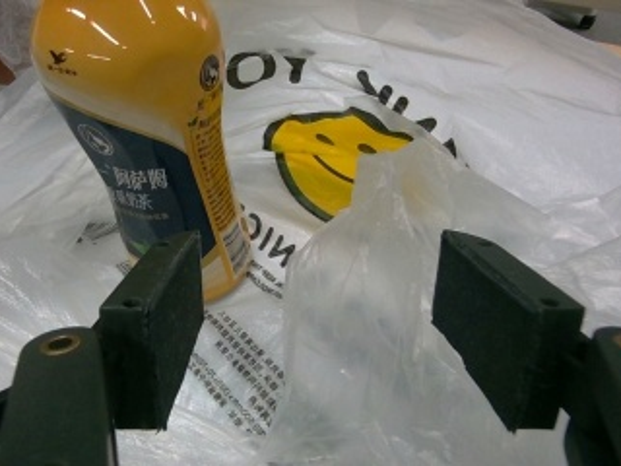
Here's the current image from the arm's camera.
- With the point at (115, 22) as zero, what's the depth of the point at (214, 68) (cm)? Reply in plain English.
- In this image, the point at (214, 68) is behind the point at (115, 22) by roughly 2.6 centimeters.
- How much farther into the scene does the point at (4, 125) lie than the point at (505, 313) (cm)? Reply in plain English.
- The point at (4, 125) sits deeper in the scene than the point at (505, 313), by 10.2 centimeters.
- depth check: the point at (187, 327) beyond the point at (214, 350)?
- Nope
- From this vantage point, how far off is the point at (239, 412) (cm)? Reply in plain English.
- The camera sees the point at (239, 412) at a depth of 16.9 centimeters.
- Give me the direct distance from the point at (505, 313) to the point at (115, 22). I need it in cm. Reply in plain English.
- The Euclidean distance from the point at (505, 313) to the point at (115, 22) measures 11.4 centimeters.
